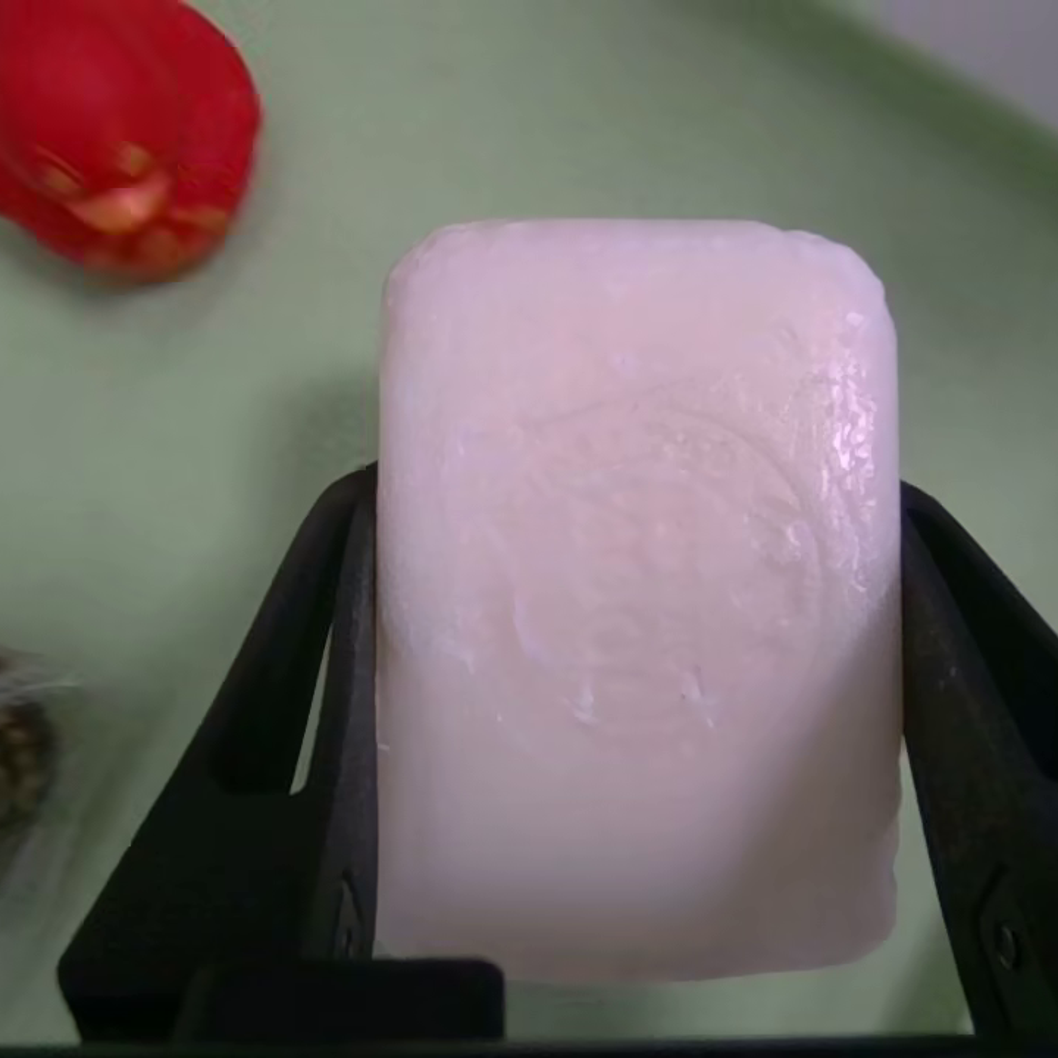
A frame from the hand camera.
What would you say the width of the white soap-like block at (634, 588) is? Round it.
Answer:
~6 cm
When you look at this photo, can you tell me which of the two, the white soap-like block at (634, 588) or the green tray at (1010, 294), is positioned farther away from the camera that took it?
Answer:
the green tray
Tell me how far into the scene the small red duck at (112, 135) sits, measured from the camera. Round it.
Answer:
~13 cm
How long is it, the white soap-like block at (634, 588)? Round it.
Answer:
~9 cm
